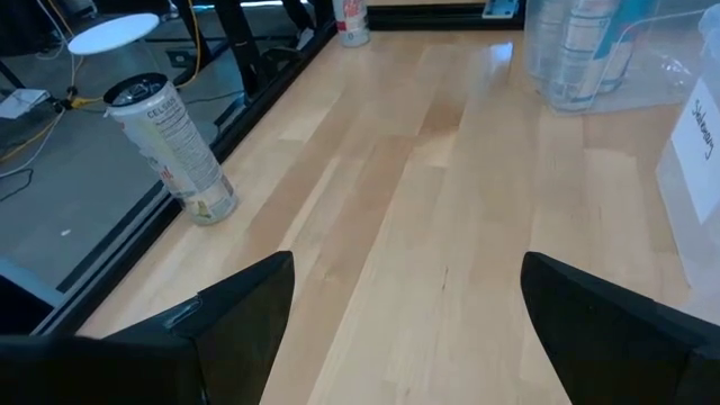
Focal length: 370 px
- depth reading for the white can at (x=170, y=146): 0.327 m
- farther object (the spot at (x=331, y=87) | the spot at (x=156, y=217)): The spot at (x=331, y=87)
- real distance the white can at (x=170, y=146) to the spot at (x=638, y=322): 0.353 m
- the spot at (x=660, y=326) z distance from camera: 0.061 m
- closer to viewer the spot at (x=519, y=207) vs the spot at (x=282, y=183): The spot at (x=519, y=207)
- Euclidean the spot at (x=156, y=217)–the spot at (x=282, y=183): 0.144 m
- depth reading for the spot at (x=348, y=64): 0.619 m
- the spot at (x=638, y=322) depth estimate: 0.063 m
